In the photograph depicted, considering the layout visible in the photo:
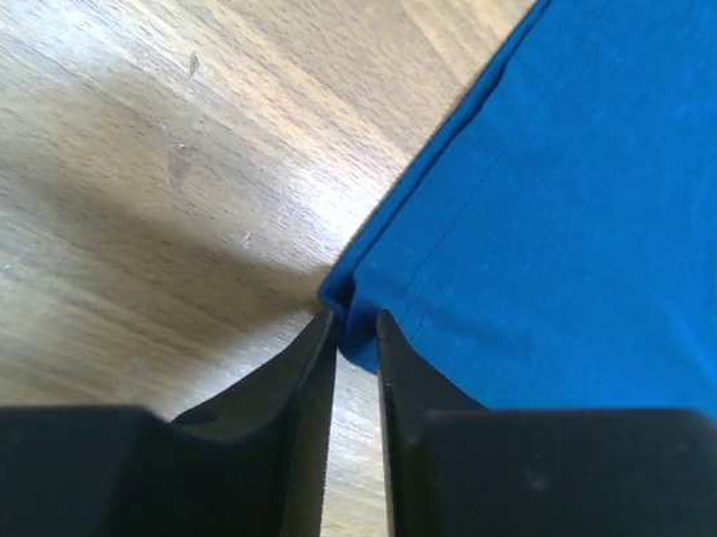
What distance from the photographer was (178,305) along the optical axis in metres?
0.141

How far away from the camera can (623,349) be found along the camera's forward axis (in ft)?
0.751

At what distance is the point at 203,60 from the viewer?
128 millimetres

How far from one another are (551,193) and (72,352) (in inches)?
6.45

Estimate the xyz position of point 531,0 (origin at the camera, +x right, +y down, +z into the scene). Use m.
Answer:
(0.058, -0.089, 0.166)

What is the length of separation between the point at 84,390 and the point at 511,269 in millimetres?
143

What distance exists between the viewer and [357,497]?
18.6 centimetres

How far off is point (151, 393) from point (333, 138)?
0.088 meters

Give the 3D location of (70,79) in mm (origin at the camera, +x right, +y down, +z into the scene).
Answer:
(-66, -43, 117)

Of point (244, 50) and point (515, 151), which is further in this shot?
point (515, 151)

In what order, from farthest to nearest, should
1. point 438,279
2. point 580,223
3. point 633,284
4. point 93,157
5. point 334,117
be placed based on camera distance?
1. point 633,284
2. point 580,223
3. point 438,279
4. point 334,117
5. point 93,157

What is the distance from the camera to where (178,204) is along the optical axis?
0.135 m

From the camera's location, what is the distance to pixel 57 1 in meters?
0.113

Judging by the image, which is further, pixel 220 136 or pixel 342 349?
pixel 342 349

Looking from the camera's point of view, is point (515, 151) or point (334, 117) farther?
point (515, 151)

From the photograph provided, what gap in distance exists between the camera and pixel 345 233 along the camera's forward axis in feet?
0.518

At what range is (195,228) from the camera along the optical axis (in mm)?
138

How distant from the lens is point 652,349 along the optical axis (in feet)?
0.787

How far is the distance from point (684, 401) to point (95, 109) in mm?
297

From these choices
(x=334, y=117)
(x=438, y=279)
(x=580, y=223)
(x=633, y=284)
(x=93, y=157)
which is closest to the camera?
(x=93, y=157)

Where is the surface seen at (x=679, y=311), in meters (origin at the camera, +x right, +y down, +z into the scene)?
(0.157, 0.021, 0.244)

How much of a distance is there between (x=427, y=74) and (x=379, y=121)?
0.022 meters

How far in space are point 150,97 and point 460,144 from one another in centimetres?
9.4
